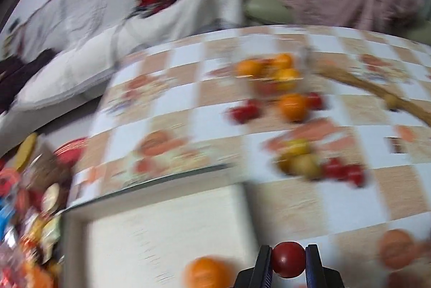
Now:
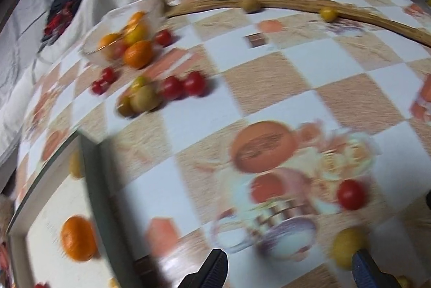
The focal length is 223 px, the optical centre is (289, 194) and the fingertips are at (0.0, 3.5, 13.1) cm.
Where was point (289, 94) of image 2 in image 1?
[418, 210]
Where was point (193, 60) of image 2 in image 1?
[346, 143]
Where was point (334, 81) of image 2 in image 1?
out of view
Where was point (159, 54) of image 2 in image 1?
[309, 115]
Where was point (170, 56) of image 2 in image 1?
[323, 125]
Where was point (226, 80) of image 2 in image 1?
[377, 179]
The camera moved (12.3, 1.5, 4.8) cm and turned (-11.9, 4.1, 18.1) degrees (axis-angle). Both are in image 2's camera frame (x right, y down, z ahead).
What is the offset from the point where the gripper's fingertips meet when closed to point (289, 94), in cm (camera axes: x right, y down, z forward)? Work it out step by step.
Match in image 1: (418, 210)
Lens distortion: too large to triangulate
Depth ≈ 18.2 cm
Right of the camera ≈ 0.0 cm
Down from the camera ≈ -8.8 cm
Offset = (right, down, depth) − fingertips = (0.0, -8.8, 18.2) − (0.0, 3.5, 13.1) = (0.0, -12.3, 5.1) cm
Between the fingers? no
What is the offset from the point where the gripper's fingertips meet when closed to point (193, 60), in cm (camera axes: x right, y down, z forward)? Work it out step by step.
Match in image 1: (346, 143)
Lens distortion: too large to triangulate
Depth ≈ 19.0 cm
Right of the camera ≈ -10.2 cm
Down from the camera ≈ -14.1 cm
Offset = (right, down, depth) − fingertips = (-10.2, -14.1, 19.0) − (0.0, 3.5, 13.1) = (-10.2, -17.6, 5.9) cm
Between the fingers? no
